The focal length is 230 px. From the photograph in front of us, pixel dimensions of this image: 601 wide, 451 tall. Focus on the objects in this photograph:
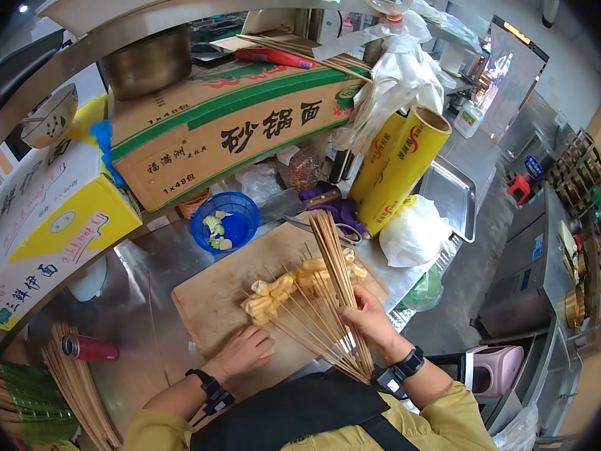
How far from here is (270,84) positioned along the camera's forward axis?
0.292 metres

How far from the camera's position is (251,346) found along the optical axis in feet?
1.389

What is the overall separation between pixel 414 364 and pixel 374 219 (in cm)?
38.1

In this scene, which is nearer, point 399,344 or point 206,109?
point 206,109

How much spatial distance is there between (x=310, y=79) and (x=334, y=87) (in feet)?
0.230

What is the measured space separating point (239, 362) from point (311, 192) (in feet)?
1.591

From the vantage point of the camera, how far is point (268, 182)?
27.42 inches

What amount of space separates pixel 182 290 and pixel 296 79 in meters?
0.519

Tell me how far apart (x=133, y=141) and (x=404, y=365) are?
0.501 metres

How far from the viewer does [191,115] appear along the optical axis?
242mm

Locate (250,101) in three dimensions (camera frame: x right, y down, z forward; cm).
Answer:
(-6.6, -16.6, 27.2)

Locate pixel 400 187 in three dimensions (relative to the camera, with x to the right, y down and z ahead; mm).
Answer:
(218, -83, 469)

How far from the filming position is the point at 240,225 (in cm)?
62.9

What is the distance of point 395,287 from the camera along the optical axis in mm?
619

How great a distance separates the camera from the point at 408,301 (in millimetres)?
1146

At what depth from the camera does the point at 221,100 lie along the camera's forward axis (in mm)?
262

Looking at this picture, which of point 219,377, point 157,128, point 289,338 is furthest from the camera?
point 289,338

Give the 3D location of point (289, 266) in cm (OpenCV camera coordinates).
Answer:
(-2.9, 10.4, 58.8)

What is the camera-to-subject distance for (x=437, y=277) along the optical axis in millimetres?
1197

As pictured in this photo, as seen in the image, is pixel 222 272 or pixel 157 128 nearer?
pixel 157 128

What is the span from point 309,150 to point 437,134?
0.384m

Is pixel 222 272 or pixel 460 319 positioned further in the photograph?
pixel 460 319

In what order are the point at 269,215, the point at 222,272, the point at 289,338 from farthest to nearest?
the point at 269,215
the point at 222,272
the point at 289,338
